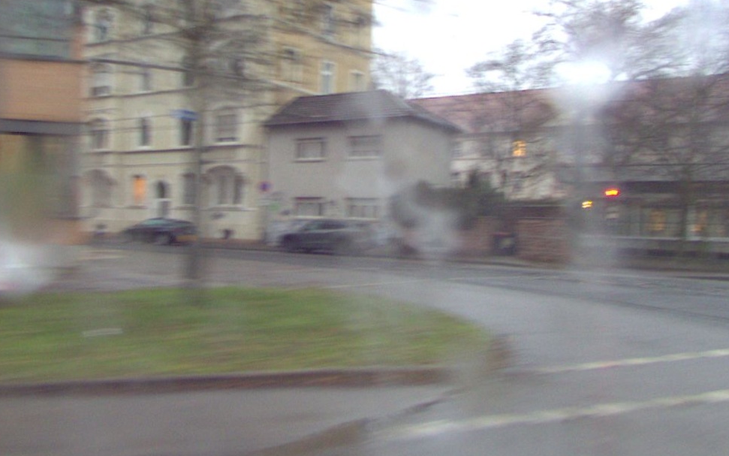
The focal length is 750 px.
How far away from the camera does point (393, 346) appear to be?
27.5 ft

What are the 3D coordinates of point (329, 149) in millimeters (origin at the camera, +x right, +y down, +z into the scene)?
(-1879, -3936, 39207)

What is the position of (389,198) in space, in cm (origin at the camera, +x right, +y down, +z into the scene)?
(115, -137, 3750)

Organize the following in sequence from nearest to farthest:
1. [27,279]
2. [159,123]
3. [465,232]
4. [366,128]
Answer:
[27,279] → [465,232] → [366,128] → [159,123]

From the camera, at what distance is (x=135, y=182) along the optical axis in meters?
47.0

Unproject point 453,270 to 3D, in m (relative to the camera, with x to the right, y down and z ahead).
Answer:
(2.68, 1.27, 23.71)

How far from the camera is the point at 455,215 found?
3534 cm

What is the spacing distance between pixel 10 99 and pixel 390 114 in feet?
75.4

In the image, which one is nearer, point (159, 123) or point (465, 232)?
point (465, 232)

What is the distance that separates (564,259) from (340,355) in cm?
2601

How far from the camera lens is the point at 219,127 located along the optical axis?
42.6 metres

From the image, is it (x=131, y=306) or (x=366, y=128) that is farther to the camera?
(x=366, y=128)

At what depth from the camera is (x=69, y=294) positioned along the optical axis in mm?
11307

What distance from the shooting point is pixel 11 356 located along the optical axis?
21.9 feet

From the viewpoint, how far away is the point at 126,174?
4710cm

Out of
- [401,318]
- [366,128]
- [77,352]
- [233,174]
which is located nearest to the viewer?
[77,352]

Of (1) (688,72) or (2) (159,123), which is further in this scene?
(2) (159,123)

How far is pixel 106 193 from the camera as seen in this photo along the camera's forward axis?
158ft

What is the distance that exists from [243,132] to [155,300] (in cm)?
3117

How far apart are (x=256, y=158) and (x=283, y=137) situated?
2123 millimetres

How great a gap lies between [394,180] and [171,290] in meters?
25.6

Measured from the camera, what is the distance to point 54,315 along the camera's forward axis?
930 cm

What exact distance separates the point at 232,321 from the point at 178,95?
1500 inches
